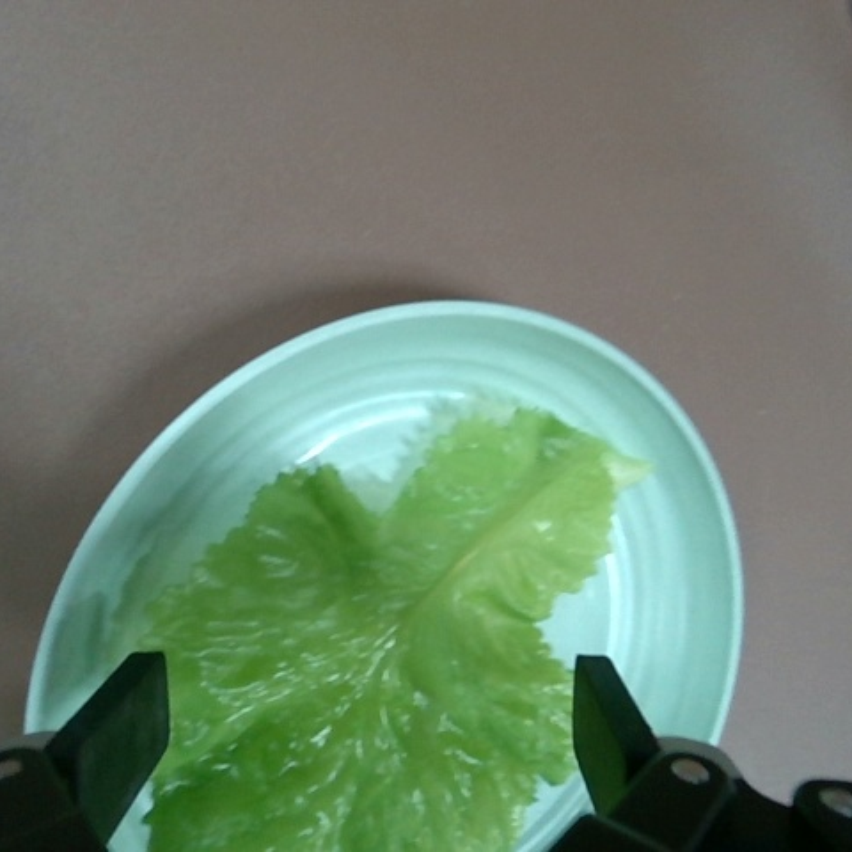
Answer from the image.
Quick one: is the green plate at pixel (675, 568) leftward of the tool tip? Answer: No
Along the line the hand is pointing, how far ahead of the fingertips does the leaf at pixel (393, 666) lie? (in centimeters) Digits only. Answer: 1.2
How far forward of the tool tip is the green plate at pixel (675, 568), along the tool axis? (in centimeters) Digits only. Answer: 5.1
